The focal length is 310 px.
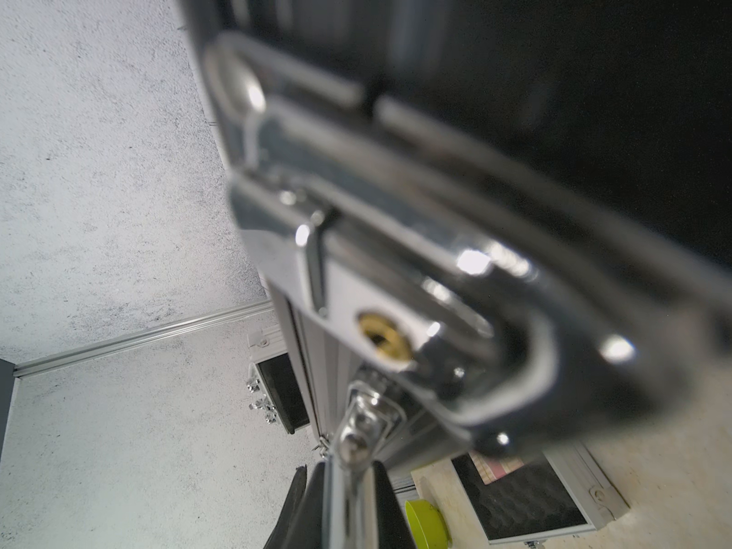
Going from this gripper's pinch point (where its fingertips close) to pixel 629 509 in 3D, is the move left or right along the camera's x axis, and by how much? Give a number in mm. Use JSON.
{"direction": "right", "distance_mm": 188}

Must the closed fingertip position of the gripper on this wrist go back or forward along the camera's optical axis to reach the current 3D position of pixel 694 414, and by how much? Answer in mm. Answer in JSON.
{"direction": "forward", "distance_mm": 77}

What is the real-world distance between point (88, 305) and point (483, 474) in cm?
88.0

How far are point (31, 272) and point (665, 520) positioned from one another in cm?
94.6

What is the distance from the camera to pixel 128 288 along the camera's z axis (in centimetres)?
70.4

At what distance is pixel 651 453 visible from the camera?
0.194 metres

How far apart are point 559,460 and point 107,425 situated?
97.0 cm

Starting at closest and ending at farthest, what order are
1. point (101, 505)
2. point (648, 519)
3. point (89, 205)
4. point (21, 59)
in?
1. point (648, 519)
2. point (21, 59)
3. point (89, 205)
4. point (101, 505)

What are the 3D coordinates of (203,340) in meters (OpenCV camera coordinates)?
(-0.479, 0.184, 0.871)

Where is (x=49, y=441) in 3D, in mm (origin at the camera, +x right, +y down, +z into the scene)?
(-780, 381, 692)

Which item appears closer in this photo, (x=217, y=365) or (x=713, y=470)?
(x=713, y=470)

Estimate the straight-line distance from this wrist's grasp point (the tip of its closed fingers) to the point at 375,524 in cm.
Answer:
2.9

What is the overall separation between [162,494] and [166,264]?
0.505m

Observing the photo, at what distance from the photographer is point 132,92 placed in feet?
1.460

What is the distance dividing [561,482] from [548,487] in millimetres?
21

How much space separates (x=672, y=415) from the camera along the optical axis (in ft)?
0.589

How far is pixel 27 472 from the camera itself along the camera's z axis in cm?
65.6

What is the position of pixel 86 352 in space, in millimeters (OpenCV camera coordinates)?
(-770, 201, 793)

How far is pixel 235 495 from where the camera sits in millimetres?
694

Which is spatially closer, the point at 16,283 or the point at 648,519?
the point at 648,519

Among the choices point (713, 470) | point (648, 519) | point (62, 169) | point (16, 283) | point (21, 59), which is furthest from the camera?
point (16, 283)

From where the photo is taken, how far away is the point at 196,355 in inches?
33.39

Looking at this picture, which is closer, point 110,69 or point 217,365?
point 110,69

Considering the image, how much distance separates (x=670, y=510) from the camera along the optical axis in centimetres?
18.9

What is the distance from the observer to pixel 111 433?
2.363 ft

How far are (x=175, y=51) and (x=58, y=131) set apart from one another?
0.207 meters

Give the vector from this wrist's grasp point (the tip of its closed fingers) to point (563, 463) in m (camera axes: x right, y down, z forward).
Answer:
(0.148, 0.074, 0.133)
